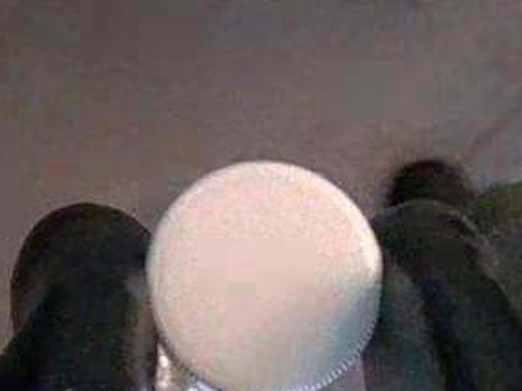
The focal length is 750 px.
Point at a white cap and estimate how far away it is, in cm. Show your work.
Position in the image: (264, 259)
Edge pixels: (150, 283), (380, 283)
Size in the image = 380 − 150 = 230 px
Actual size ≈ 2.7 cm
Depth = focal length × actual size ÷ size in the image = 750 × 2.7 ÷ 230 = 8.8 cm
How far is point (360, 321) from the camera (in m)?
0.09
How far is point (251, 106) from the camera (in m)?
0.63
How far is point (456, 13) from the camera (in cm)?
59.2
